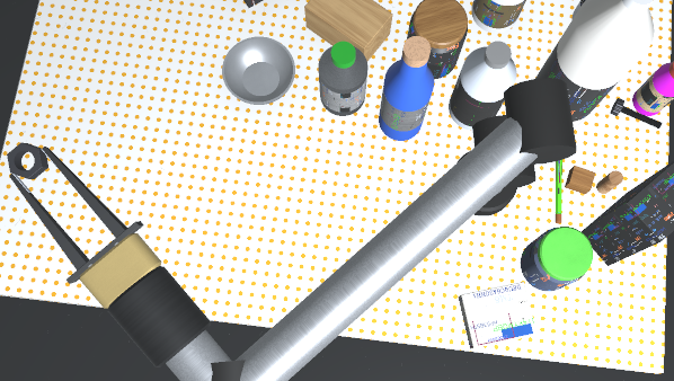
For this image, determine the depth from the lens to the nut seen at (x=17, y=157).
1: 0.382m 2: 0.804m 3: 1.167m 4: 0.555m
2

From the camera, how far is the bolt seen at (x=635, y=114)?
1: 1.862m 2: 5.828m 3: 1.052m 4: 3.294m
3

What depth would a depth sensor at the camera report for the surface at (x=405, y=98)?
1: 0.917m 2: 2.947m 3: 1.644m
1

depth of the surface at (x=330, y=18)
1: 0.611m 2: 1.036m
2

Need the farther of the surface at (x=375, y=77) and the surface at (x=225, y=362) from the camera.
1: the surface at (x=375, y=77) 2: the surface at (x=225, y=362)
1

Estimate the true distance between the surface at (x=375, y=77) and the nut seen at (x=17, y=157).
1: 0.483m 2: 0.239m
1

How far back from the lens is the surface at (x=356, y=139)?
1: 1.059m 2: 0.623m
1

